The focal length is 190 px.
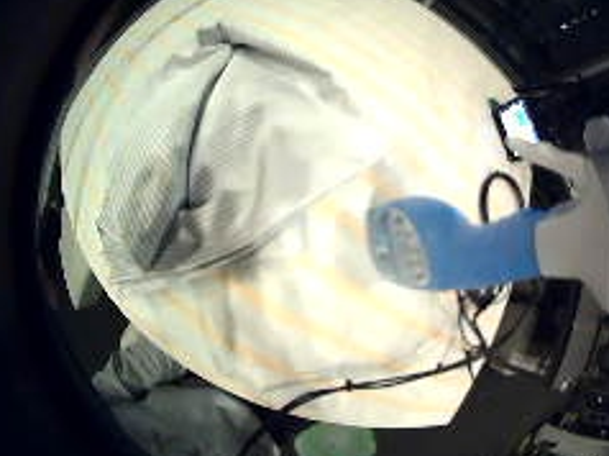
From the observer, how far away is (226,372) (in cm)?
20.3

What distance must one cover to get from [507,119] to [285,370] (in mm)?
613

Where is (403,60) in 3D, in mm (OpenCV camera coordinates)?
(167, -313, 245)

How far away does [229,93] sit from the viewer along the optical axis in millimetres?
197

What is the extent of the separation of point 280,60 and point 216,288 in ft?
0.996

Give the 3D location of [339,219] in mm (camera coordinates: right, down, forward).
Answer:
(39, -10, 222)

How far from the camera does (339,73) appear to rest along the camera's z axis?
0.751 feet

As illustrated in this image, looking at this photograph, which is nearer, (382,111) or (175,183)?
(175,183)

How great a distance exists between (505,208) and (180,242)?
0.518m

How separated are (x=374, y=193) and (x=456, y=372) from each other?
13.27 inches

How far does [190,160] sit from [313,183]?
0.441 feet

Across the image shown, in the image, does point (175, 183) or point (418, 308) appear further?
point (418, 308)

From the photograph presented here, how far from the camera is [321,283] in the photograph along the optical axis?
0.217m

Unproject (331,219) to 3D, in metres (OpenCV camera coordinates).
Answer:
(0.030, -0.010, 0.222)

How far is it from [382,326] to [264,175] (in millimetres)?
230

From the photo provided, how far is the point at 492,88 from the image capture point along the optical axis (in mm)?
265

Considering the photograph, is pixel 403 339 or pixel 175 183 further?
pixel 403 339

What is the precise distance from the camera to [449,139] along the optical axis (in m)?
0.241

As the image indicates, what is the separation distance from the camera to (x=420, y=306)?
225mm

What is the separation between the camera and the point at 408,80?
242 mm

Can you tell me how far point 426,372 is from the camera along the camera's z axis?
7.58 inches
